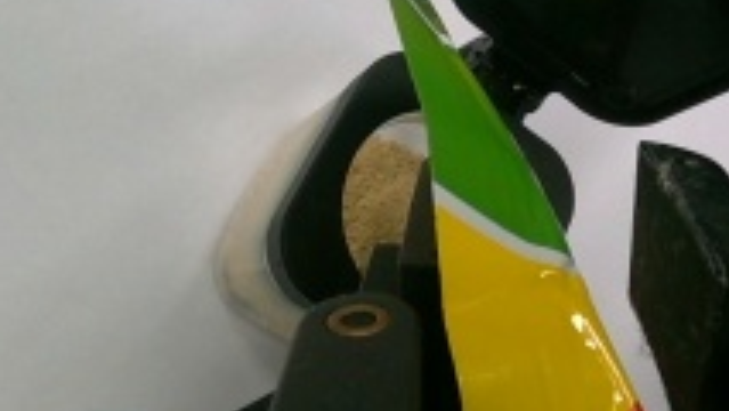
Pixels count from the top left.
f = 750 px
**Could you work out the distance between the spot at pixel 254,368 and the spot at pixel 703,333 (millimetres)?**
195

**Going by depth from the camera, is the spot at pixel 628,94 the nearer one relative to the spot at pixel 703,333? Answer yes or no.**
no

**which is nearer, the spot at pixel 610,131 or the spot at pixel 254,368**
spot at pixel 254,368

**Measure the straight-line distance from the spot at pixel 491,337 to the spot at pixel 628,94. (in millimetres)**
136

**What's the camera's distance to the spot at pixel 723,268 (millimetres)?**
73

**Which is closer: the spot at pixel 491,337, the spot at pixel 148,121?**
spot at pixel 491,337

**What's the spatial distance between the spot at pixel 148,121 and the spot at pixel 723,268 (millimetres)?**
212

